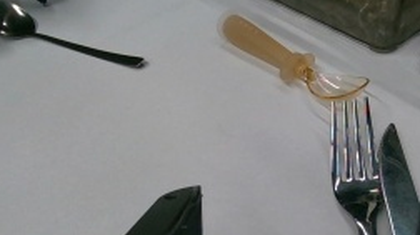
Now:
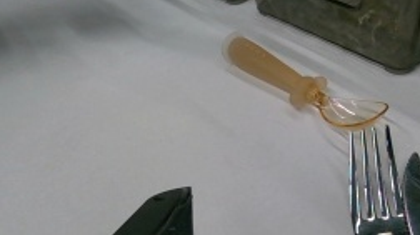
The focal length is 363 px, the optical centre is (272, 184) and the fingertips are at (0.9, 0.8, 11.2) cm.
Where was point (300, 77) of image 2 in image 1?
[289, 54]
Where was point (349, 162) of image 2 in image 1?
[331, 129]
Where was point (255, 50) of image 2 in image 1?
[249, 28]
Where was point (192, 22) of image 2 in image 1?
[189, 0]
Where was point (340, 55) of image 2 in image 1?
[329, 35]
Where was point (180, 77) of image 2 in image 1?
[177, 52]
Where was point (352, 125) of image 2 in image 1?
[335, 97]
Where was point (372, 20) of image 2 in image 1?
[359, 2]
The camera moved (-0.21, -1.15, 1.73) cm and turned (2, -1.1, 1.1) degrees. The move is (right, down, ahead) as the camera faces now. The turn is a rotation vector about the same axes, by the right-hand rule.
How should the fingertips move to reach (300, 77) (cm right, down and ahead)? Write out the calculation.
In image 1: (289, 54)
Lens distortion: small
Corrected for the turn = (289, 54) rotated by (-2, 1.1, -1.1) degrees = (293, 68)
Disparity in y = 68 − 77 = -9 px, too small to triangulate
Depth ≈ 21.3 cm
Right of the camera = (x − centre x) × depth ÷ focal length = (300 − 272) × 21.3 ÷ 363 = 1.6 cm
Down from the camera = (y − centre y) × depth ÷ focal length = (77 − 184) × 21.3 ÷ 363 = -6.3 cm
Offset = (right, down, depth) − fingertips = (1.6, -6.3, 21.3) − (0.9, 0.8, 11.2) = (0.7, -7.1, 10.1) cm
If I closed now, would that point be between the fingertips? no
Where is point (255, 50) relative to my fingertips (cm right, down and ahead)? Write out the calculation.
In image 1: (249, 28)
Lens distortion: small
Corrected for the turn = (249, 28) rotated by (-2, 1.1, -1.1) degrees = (253, 43)
Disparity in y = 43 − 50 = -7 px, too small to triangulate
Depth ≈ 23.3 cm
Right of the camera = (x − centre x) × depth ÷ focal length = (255 − 272) × 23.3 ÷ 363 = -1.1 cm
Down from the camera = (y − centre y) × depth ÷ focal length = (50 − 184) × 23.3 ÷ 363 = -8.6 cm
Offset = (right, down, depth) − fingertips = (-1.1, -8.6, 23.3) − (0.9, 0.8, 11.2) = (-2.0, -9.4, 12.1) cm
If I closed now, would that point be between the fingertips? no
